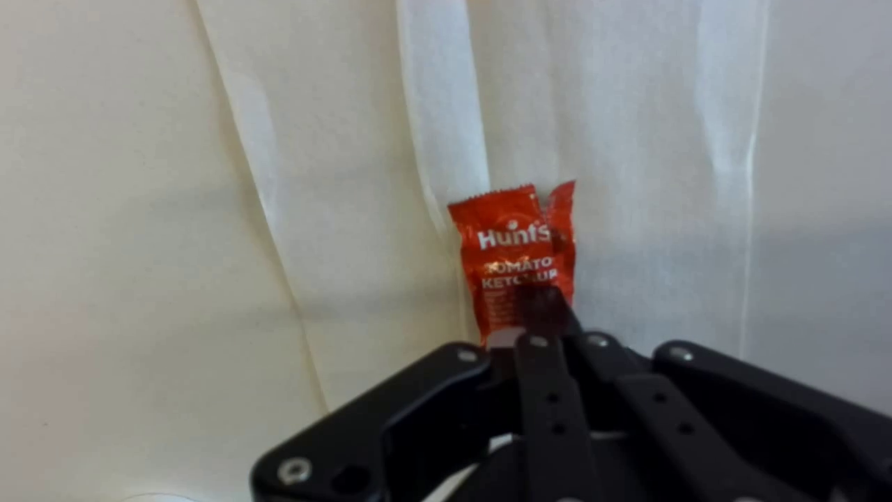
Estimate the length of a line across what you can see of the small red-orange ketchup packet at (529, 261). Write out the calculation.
Physical size ≈ 3.6 cm
Endpoints: (465, 277), (574, 251)
Apparent size = √((574 − 465)² + (277 − 251)²) = 112 px
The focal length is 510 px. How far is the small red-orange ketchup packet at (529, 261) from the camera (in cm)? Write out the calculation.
Depth = focal length × physical size ÷ apparent size = 510 × 3.6 ÷ 112 = 16.4 cm
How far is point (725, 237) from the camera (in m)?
0.171
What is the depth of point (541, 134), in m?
0.156
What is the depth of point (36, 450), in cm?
20.6
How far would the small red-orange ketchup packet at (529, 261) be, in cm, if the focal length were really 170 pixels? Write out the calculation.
Depth = focal length × physical size ÷ apparent size = 170 × 3.6 ÷ 112 = 5.5 cm
